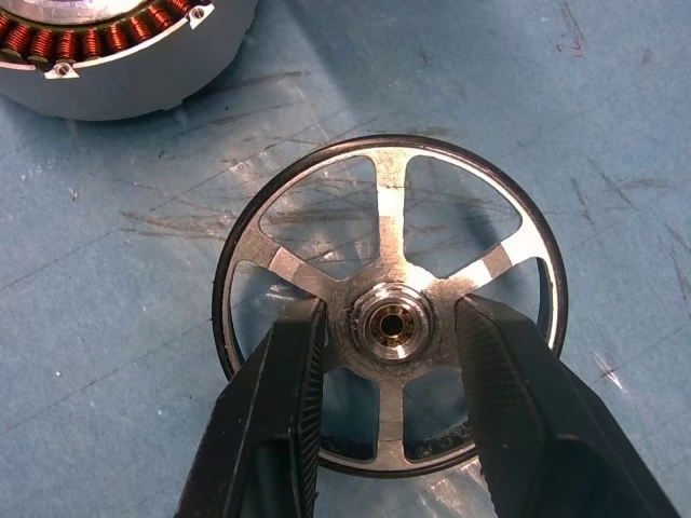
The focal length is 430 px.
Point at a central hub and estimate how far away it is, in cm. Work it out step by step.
Pixel: (392, 315)
Edges: (352, 322), (431, 322)
Apparent size = 431 - 352 = 79 px
Actual size ~ 1.8 cm
Depth = focal length * actual size / apparent size = 430 * 1.8 / 79 = 9.8 cm
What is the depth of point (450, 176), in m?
0.131
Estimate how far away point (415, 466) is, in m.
0.100
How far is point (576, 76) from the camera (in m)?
0.139
